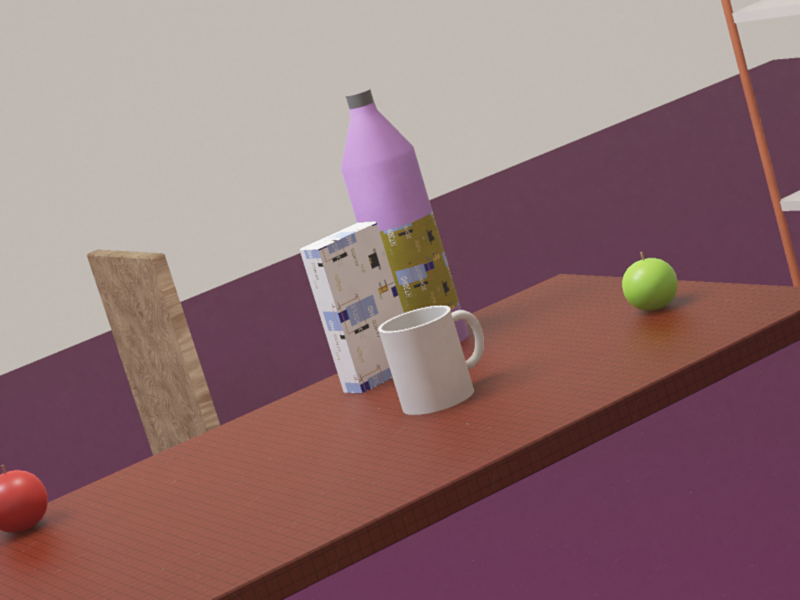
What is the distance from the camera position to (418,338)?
6.978 feet

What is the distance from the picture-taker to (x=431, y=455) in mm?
2001

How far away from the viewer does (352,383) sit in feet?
7.56

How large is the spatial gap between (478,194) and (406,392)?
521.3 centimetres

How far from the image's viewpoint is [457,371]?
2.15 metres

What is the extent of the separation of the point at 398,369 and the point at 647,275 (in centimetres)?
31.0

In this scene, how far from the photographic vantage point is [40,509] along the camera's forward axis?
7.036 ft

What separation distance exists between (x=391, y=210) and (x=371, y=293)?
104mm

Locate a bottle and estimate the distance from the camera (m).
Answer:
(397, 207), 2.343 m

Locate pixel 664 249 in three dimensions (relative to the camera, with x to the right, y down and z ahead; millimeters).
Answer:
(737, -141, 5716)

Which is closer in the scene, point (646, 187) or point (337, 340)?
point (337, 340)

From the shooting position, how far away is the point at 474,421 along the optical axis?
207.0 centimetres

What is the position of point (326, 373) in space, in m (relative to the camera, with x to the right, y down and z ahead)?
(-0.196, 0.196, 5.467)

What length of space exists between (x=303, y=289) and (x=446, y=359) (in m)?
4.49

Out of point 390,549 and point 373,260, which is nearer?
point 373,260

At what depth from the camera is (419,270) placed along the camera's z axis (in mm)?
2361

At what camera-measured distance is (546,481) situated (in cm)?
410.5

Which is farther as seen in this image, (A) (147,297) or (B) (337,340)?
(A) (147,297)
